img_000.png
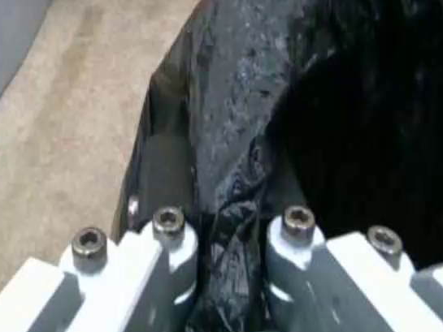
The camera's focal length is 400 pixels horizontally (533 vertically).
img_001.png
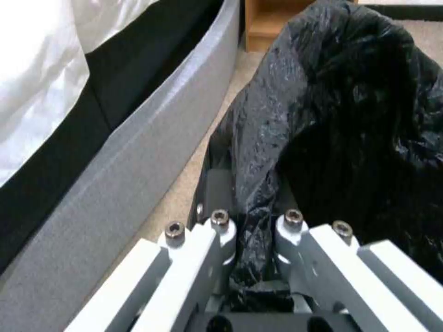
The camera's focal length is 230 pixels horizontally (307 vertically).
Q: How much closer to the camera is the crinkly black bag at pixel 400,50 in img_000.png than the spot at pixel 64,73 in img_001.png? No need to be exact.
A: 4 in
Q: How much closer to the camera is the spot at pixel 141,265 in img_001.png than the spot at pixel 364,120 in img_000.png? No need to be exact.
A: 4 in
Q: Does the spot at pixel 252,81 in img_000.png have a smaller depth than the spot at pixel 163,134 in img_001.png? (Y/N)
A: Y
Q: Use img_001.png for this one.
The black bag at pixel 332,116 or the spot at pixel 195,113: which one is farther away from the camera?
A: the spot at pixel 195,113
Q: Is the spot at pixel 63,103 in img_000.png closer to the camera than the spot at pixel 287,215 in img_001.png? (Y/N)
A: N
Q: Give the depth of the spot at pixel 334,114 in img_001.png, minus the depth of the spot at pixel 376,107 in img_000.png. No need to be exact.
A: -1 in
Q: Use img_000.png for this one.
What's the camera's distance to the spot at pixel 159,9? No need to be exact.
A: 33 in
